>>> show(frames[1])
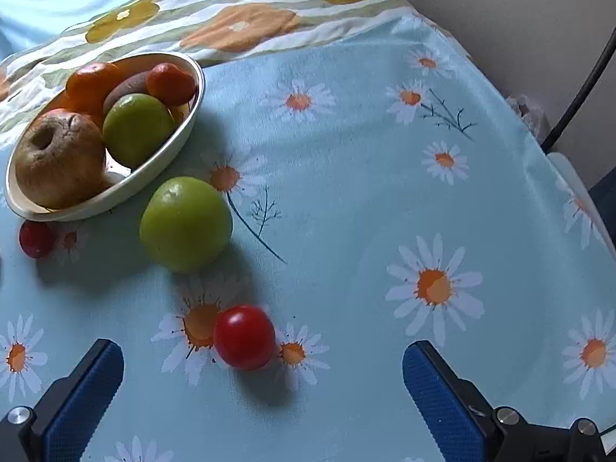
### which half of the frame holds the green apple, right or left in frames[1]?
left

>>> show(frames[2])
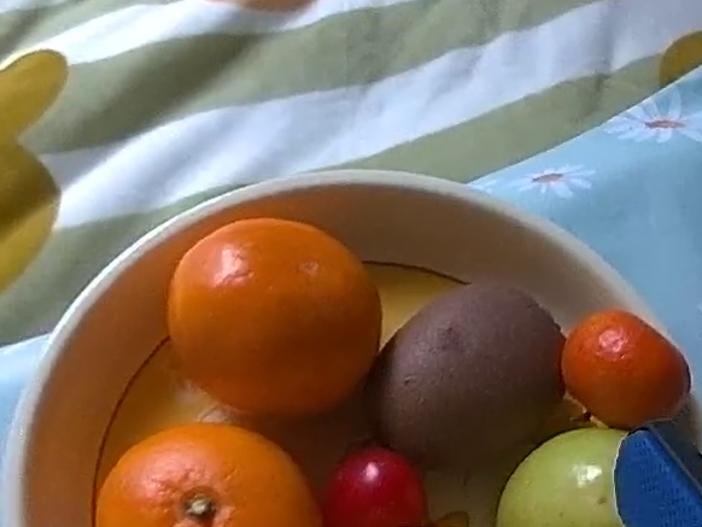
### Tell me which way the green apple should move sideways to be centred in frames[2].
left

